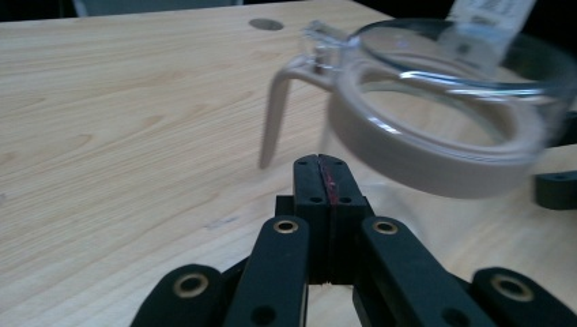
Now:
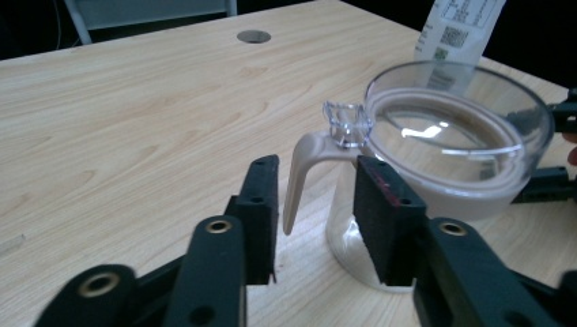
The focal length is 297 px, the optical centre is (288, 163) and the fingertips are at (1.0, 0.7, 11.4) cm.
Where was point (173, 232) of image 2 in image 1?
[176, 203]
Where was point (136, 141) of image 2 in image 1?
[140, 109]
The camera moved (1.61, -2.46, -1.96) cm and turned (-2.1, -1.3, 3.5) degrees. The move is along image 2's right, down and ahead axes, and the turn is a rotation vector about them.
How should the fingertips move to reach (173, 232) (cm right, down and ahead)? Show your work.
In image 1: (176, 203)
Lens distortion: small
With the camera's turn undone = (176, 203) rotated by (2.1, 1.3, -3.5) degrees = (186, 198)
Shift in y = 198 - 232 = -34 px
Pixels from centre = 198 - 163 = 35 px
Depth = (focal length * move down - pixels from centre * move ahead) / shift = (297 * (-2.46) - 35 * (-1.96)) / (-34) = (-730.62 - (-68.6)) / (-34) = -662.02 / (-34) = 19.5 cm
Right of the camera = (x - centre x) * depth / focal length = (173 - 288) * 19.5 / 297 = -7.6 cm
Down from the camera = (y - centre y) * depth / focal length = (232 - 163) * 19.5 / 297 = 4.5 cm
Offset = (right, down, depth) - fingertips = (-7.6, 4.5, 19.5) - (1.0, 0.7, 11.4) = (-8.6, 3.8, 8.1) cm
If I closed now, would that point be between the fingertips? no
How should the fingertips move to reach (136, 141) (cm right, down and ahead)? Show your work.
In image 1: (140, 109)
Lens distortion: small
With the camera's turn undone = (140, 109) rotated by (2.1, 1.3, -3.5) degrees = (144, 107)
Shift in y = 107 - 141 = -34 px
Pixels from centre = 107 - 163 = -56 px
Depth = (focal length * move down - pixels from centre * move ahead) / shift = (297 * (-2.46) - (-56) * (-1.96)) / (-34) = (-730.62 - 109.76) / (-34) = -840.38 / (-34) = 24.7 cm
Right of the camera ≈ -12.8 cm
Down from the camera ≈ -1.9 cm
Offset = (right, down, depth) - fingertips = (-12.8, -1.9, 24.7) - (1.0, 0.7, 11.4) = (-13.8, -2.6, 13.3) cm
If I closed now, would that point be between the fingertips? no
